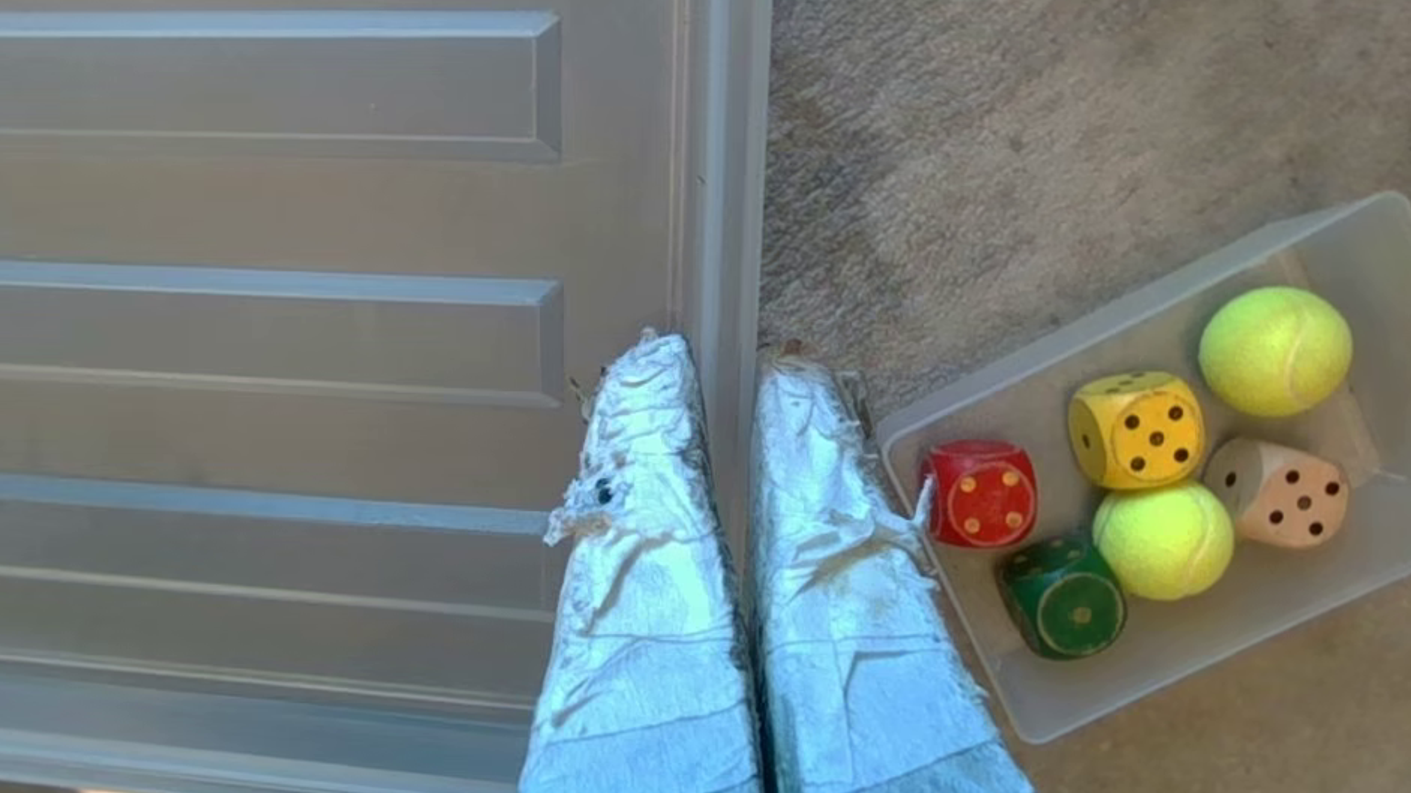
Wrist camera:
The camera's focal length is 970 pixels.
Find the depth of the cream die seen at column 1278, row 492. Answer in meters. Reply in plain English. The cream die seen at column 1278, row 492 appears at a camera distance of 0.471 m.
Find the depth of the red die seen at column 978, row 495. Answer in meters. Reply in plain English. The red die seen at column 978, row 495 appears at a camera distance of 0.477 m.
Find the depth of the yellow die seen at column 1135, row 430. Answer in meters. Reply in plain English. The yellow die seen at column 1135, row 430 appears at a camera distance of 0.469 m.
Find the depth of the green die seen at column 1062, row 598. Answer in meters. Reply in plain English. The green die seen at column 1062, row 598 appears at a camera distance of 0.486 m.
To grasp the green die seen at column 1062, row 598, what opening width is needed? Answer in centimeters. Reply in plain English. The green die seen at column 1062, row 598 is approximately 5.4 cm in width.
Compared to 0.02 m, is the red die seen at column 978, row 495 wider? Yep
